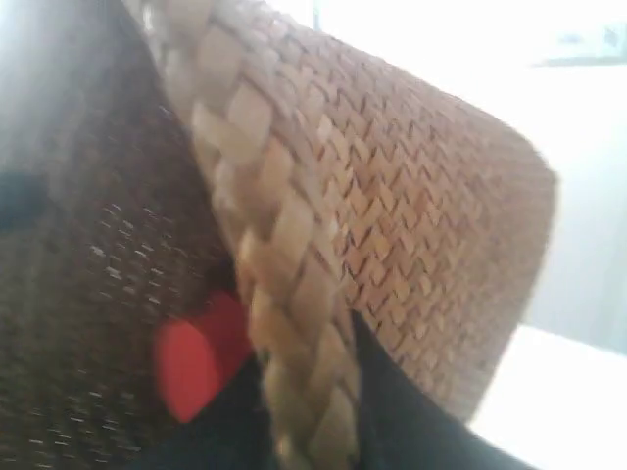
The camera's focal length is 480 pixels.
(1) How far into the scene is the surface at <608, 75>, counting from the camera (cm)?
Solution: 64.7cm
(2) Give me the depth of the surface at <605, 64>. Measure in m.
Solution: 0.655m
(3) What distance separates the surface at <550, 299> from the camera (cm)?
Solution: 76.7cm
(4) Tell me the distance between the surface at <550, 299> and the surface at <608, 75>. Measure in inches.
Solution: 13.4in
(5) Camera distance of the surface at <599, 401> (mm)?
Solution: 614mm
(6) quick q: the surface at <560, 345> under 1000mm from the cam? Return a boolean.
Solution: true
